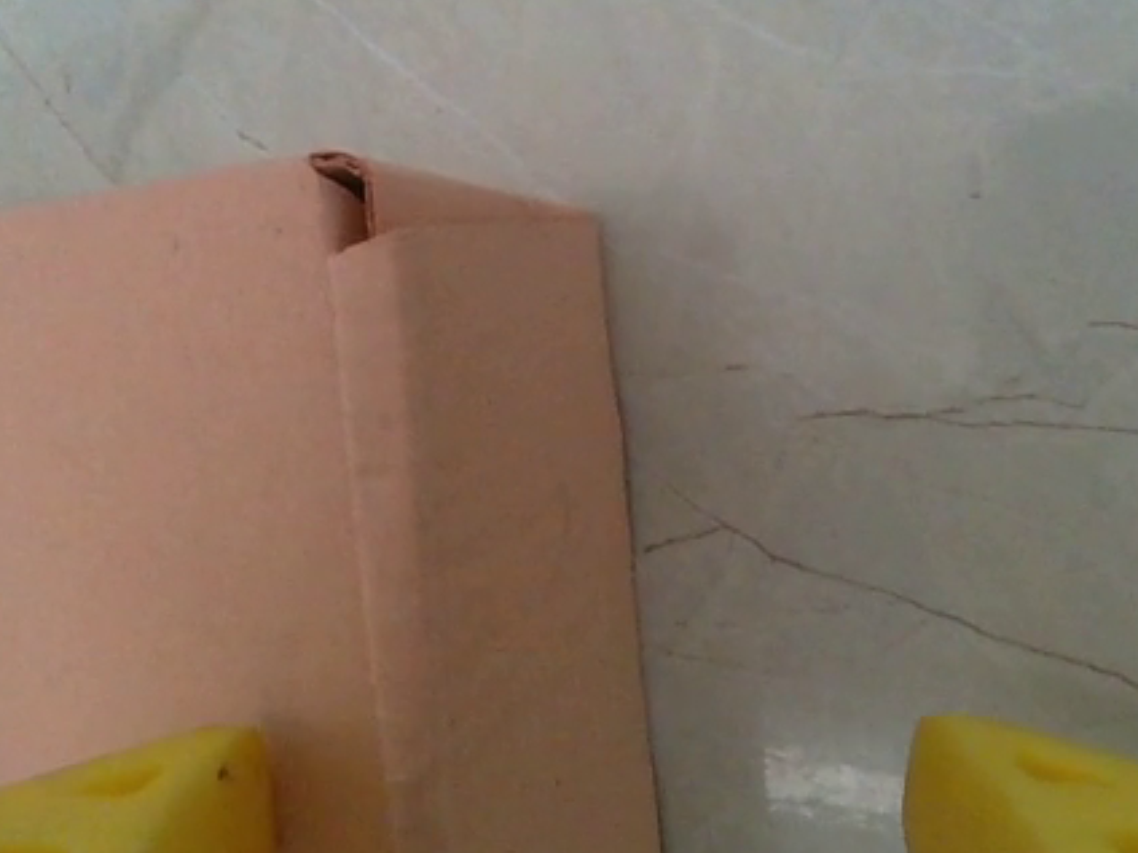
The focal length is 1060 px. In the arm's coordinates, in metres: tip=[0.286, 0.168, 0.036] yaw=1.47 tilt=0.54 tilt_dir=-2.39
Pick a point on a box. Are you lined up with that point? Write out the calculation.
Box: at (22, 508)
Going straight down, the gripper lands at: (688, 664)
Error right in the picture ~ -0.054 m
Error up in the picture ~ 0.022 m
Picture right, in the arm's axes = (cos(yaw), sin(yaw)) = (cos(1.47), sin(1.47)) = (0.101, 0.995)
Picture up, in the arm's axes = (-sin(yaw), cos(yaw)) = (-0.995, 0.101)
Move = error right * picture right + error up * picture up = -0.054 * (0.101, 0.995) + 0.022 * (-0.995, 0.101) = (-0.027, -0.052) m
Goal = tip + move = (0.286, 0.168) + (-0.027, -0.052) = (0.259, 0.116) m
Distance to move = sqrt((-0.027)**2 + (-0.052)**2) = 0.059 m
Lined up (within 0.02 m)? 0.059 >= 0.02, so no
